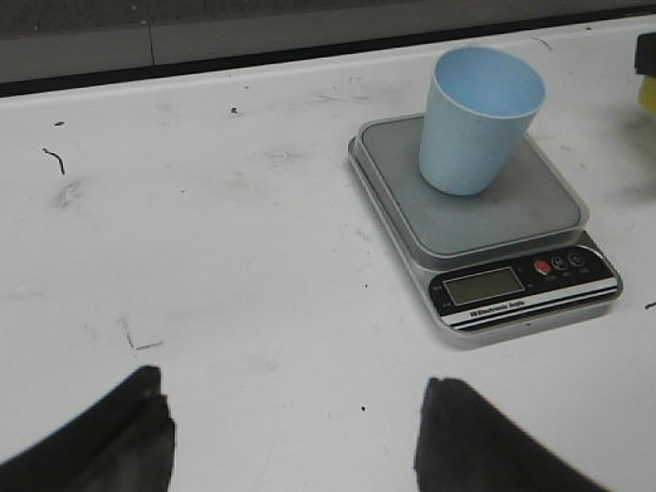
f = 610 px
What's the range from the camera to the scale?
0.440 metres
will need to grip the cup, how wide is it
0.067 metres
